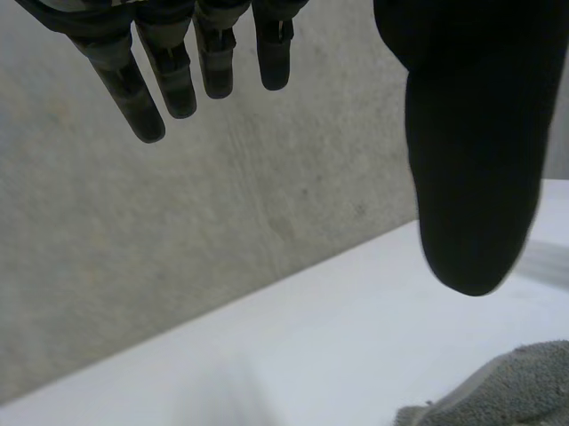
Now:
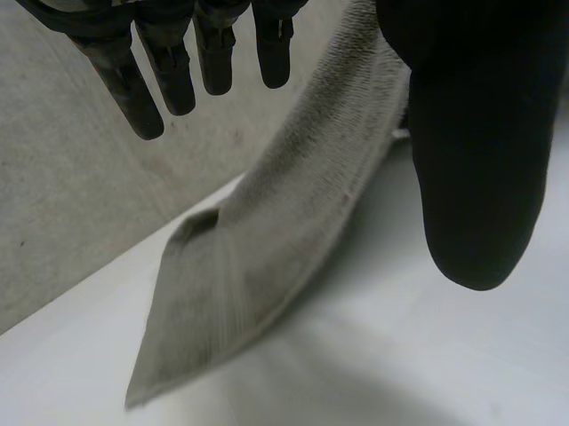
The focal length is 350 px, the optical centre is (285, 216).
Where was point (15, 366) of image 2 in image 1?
[142, 402]
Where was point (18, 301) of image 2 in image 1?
[145, 325]
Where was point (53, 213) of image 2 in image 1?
[189, 256]
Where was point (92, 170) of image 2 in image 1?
[228, 223]
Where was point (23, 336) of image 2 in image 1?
[147, 365]
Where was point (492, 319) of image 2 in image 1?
out of view
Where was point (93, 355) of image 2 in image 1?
out of view
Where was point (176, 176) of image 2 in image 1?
[296, 238]
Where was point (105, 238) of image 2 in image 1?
[223, 284]
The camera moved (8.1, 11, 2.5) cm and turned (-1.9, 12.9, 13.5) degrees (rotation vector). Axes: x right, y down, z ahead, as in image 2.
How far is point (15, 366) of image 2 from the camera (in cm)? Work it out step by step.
Same point in image 1: (142, 402)
Lens distortion: small
Corrected for the turn = (142, 402) rotated by (1.9, -12.9, -13.5) degrees = (98, 447)
Parallax in x = 98 - 15 = 83 px
Pixels from centre = 98 - 285 = -187 px
Depth = (focal length * move right - pixels from centre * move ahead) / parallax = (350 * 8.1 - (-187) * 2.5) / 83 = (2835 - (-467.5)) / 83 = 3302.5 / 83 = 39.8 cm
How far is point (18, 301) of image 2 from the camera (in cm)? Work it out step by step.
Same point in image 1: (145, 325)
Lens distortion: small
Corrected for the turn = (145, 325) rotated by (1.9, -12.9, -13.5) degrees = (79, 367)
Parallax in y = 367 - 301 = 66 px
Pixels from centre = 367 - 216 = 151 px
Depth = (focal length * move down - pixels from centre * move ahead) / parallax = (350 * 11 - 151 * 2.5) / 66 = (3850 - 377.5) / 66 = 3472.5 / 66 = 52.6 cm
